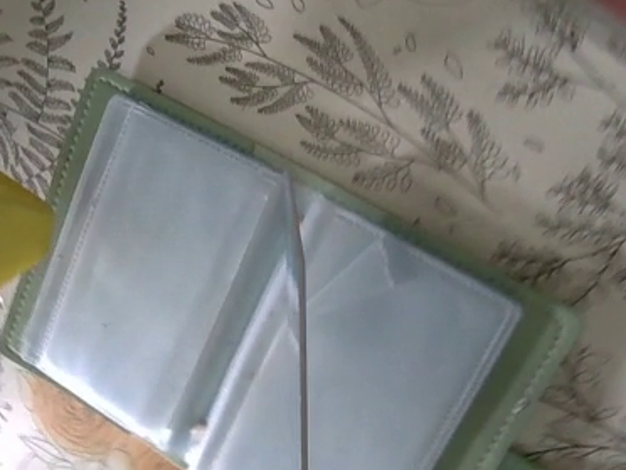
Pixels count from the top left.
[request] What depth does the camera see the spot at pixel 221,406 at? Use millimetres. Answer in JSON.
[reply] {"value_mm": 195}
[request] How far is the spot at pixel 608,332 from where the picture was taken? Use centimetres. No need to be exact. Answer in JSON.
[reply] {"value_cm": 17}
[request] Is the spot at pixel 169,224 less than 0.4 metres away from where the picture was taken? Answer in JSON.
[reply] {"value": true}
